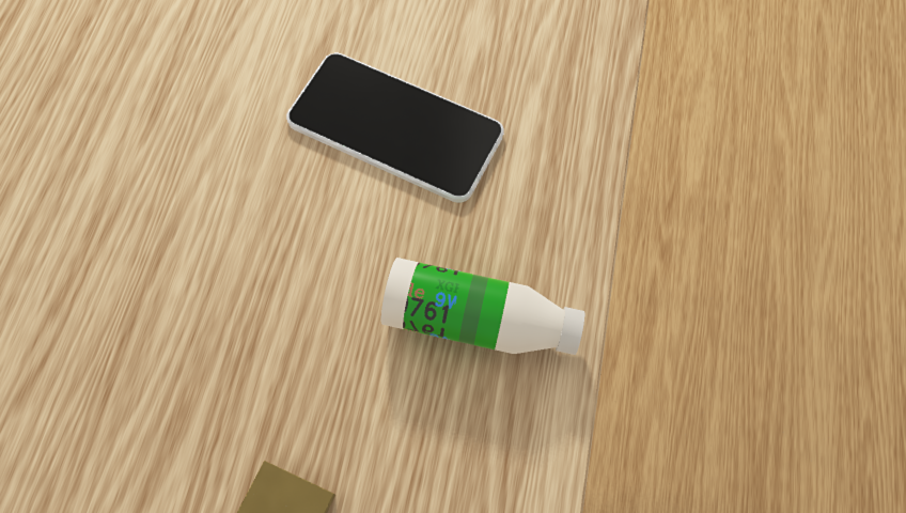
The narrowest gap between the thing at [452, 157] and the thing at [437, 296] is 6.5 cm.
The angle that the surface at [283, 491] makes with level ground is 0 degrees.
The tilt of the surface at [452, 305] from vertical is 71 degrees.
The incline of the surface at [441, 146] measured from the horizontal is 0 degrees.
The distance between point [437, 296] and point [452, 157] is 13.1 cm.
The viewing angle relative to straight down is 23 degrees.
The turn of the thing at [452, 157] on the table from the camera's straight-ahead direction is 66 degrees.
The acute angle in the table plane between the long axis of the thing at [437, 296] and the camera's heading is 80 degrees.
